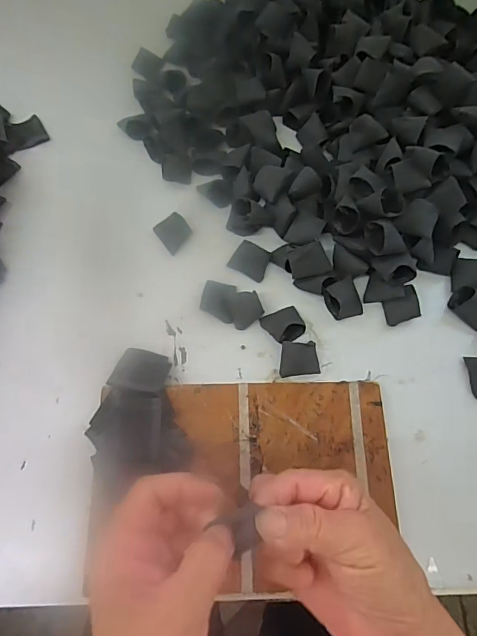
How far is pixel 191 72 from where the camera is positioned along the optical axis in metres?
0.607

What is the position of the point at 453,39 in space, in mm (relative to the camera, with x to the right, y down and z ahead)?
(279, -362, 560)

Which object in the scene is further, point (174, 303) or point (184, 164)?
point (184, 164)

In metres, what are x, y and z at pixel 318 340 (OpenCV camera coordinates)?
(0.085, 0.024, 0.456)

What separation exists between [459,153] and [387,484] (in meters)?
0.362

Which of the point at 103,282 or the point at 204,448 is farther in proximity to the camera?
the point at 103,282

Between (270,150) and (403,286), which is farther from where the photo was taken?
(270,150)

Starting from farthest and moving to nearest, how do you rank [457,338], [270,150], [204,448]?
1. [270,150]
2. [457,338]
3. [204,448]

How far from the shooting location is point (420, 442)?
42.1cm

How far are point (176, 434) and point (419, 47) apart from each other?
1.820ft

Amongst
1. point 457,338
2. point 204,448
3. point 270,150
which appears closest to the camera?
point 204,448

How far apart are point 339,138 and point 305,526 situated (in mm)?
451

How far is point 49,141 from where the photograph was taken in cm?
55.6

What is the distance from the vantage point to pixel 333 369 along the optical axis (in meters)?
0.441

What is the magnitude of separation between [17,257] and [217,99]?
30.8 cm

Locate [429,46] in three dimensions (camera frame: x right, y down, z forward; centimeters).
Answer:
(24.3, -34.5, 54.8)

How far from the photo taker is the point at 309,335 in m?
0.454

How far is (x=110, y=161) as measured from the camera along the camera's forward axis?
1.766ft

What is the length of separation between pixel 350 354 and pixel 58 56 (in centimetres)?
65.2

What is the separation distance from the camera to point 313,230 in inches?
18.76

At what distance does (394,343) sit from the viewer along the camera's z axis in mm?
453

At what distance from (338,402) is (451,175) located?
0.266m

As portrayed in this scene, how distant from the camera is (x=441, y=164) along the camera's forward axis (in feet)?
1.439
